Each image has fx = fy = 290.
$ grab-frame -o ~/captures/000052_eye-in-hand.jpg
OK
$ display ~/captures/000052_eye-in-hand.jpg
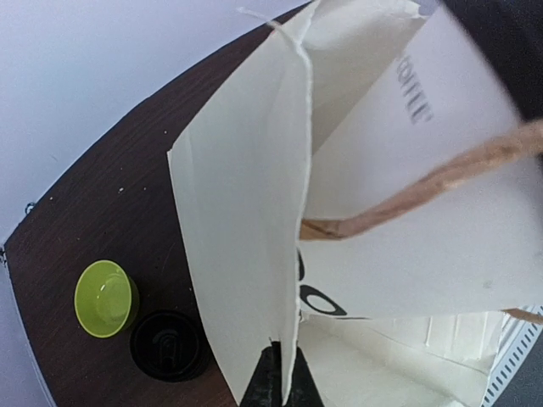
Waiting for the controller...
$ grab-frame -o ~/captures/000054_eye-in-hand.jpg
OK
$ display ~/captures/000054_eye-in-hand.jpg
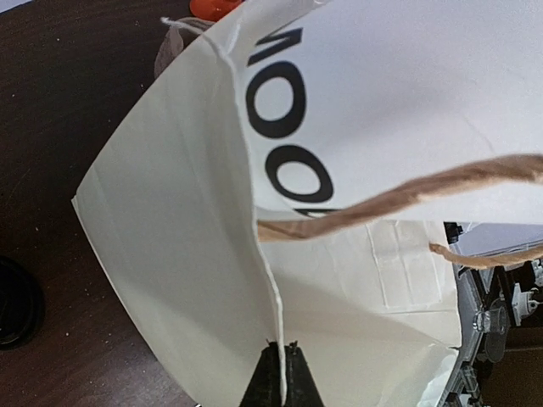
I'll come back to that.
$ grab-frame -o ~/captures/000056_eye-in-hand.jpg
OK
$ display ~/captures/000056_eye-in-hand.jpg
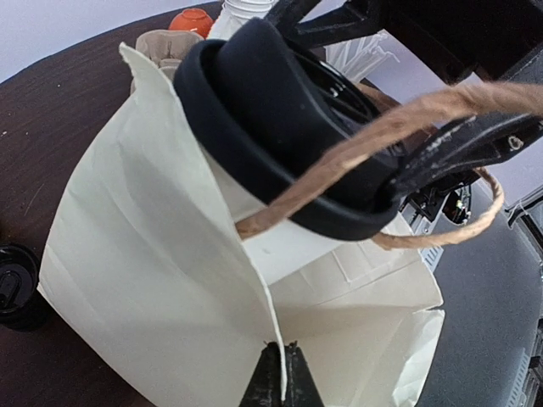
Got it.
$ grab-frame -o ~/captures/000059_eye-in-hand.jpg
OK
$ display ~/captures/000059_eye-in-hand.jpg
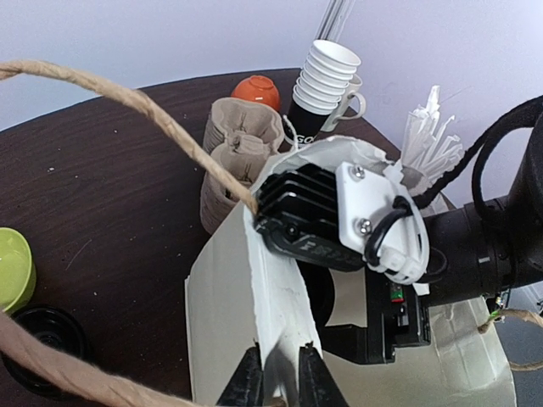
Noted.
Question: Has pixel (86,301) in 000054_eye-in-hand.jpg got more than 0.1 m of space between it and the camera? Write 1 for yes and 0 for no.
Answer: 1

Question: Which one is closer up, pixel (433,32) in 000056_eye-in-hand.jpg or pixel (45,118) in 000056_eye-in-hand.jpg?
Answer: Pixel (433,32) in 000056_eye-in-hand.jpg is in front.

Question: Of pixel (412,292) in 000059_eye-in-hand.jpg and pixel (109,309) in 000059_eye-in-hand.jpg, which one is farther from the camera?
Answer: Probably pixel (109,309) in 000059_eye-in-hand.jpg.

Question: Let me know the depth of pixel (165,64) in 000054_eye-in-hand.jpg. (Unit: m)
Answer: It's 0.297 m away.

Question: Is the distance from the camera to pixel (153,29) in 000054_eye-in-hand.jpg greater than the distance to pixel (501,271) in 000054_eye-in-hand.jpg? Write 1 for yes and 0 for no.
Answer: 0

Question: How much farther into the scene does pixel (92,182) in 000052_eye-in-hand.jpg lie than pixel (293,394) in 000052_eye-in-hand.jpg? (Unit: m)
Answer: 0.425 m farther.

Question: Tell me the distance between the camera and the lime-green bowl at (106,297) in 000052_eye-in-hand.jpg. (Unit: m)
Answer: I'd say 0.376 m.

